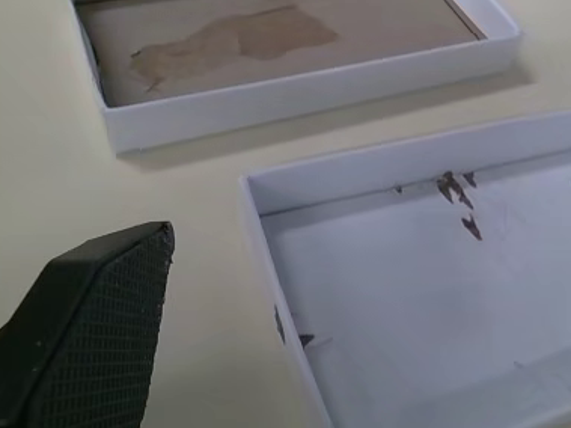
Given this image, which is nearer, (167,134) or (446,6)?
(167,134)

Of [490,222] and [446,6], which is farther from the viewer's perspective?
[446,6]

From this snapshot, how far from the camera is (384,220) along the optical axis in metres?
0.20

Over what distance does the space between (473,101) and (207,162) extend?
0.373ft

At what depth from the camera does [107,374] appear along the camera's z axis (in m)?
0.07

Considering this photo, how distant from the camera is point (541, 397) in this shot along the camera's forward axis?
16.7cm

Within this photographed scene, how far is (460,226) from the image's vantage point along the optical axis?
0.671 ft

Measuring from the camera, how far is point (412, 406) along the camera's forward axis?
0.542 ft

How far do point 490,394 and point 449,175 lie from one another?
0.270ft

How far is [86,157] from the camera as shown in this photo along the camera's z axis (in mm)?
216

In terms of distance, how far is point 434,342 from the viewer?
178 mm

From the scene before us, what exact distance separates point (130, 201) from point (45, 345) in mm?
144

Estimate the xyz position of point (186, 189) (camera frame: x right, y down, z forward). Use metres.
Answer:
(-0.034, -0.009, 0.210)

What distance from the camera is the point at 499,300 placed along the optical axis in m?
0.19

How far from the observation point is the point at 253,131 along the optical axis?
22.9cm

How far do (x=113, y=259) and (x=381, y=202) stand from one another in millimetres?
141

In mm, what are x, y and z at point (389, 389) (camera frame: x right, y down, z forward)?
(30, 50, 168)

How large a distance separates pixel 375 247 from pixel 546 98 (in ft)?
0.37

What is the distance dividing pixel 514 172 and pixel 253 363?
12.3cm

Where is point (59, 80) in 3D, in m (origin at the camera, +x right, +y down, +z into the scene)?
(-0.088, -0.052, 0.238)
